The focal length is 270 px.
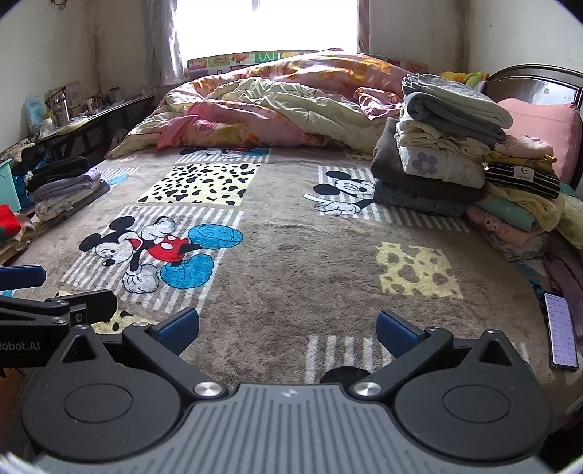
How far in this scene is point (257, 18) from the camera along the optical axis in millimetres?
1387

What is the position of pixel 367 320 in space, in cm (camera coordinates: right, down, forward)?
(10.6, 9.9, 34.7)

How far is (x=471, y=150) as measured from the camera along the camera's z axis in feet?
1.503

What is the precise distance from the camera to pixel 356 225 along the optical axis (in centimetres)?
53.3

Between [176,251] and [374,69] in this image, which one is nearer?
[176,251]

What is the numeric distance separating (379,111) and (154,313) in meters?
0.853

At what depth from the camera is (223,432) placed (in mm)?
42

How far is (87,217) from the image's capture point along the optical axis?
589 millimetres

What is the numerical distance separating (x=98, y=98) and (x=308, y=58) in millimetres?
1758

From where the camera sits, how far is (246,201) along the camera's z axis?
0.612m

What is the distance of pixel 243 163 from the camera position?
810 mm

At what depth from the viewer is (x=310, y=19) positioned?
137.4 cm

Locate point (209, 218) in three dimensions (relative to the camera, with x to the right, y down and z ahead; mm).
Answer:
(-167, -60, 557)

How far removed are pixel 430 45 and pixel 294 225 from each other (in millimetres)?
1837

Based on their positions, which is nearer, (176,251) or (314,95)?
(176,251)

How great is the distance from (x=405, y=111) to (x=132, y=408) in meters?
0.630

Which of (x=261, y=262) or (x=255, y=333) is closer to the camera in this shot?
(x=255, y=333)

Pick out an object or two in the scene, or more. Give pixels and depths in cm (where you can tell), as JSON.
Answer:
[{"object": "phone", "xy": [563, 332]}, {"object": "pink pillow", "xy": [539, 128]}, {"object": "dark side table", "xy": [91, 120], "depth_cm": 118.8}]
